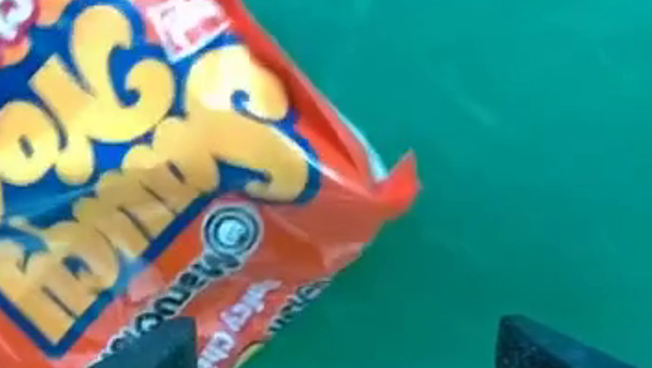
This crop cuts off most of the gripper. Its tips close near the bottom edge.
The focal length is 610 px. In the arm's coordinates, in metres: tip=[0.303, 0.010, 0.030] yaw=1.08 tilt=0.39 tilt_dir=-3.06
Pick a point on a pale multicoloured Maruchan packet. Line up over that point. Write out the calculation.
Pale multicoloured Maruchan packet: at (63, 169)
Where the gripper would land: (377, 326)
Gap right in the image ≈ -0.053 m
Gap up in the image ≈ 0.033 m
Image right, in the arm's axes = (cos(yaw), sin(yaw)) = (cos(1.08), sin(1.08)) = (0.471, 0.882)
Image up, in the arm's axes = (-sin(yaw), cos(yaw)) = (-0.882, 0.471)
Move = gap right × image right + gap up × image up = -0.053 × (0.471, 0.882) + 0.033 × (-0.882, 0.471) = (-0.054, -0.031) m
New position = tip + move = (0.303, 0.010) + (-0.054, -0.031) = (0.249, -0.021) m
Distance to move = √((-0.054)² + (-0.031)²) = 0.062 m
Lined up already (within 0.02 m)? 0.062 ≥ 0.02, so no
